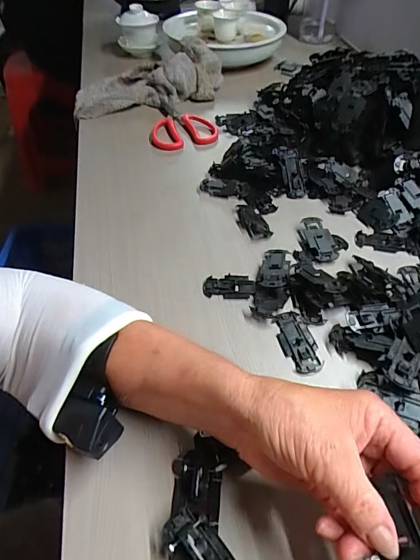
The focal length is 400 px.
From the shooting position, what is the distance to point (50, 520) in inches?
16.25

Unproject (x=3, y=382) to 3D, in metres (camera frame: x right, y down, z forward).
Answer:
(-0.173, 0.086, 0.332)

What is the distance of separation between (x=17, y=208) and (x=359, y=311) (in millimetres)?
1668

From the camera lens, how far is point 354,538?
21.4 cm

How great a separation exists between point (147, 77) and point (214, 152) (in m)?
0.22

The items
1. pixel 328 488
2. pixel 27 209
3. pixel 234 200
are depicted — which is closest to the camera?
pixel 328 488

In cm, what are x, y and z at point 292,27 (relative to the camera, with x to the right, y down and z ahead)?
(20.3, -61.9, 96.6)

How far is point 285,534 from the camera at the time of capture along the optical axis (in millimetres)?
269

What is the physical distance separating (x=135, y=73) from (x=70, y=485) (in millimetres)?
640

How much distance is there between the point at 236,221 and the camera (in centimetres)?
48.3

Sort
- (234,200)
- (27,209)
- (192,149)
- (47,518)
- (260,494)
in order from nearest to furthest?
(260,494)
(47,518)
(234,200)
(192,149)
(27,209)

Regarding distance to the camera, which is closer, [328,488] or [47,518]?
[328,488]

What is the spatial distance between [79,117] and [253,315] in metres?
0.47

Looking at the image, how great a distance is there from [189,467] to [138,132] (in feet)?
1.65

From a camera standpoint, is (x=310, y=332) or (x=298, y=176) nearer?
(x=310, y=332)

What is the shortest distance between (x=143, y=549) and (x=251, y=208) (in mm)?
357

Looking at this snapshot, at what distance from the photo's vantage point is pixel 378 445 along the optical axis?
0.767 feet

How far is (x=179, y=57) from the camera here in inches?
26.74

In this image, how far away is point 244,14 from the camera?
771 millimetres

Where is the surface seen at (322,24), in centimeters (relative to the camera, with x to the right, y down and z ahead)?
(24.7, -56.3, 86.9)

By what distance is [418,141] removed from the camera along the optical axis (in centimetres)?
49.1

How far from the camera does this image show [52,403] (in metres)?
0.28
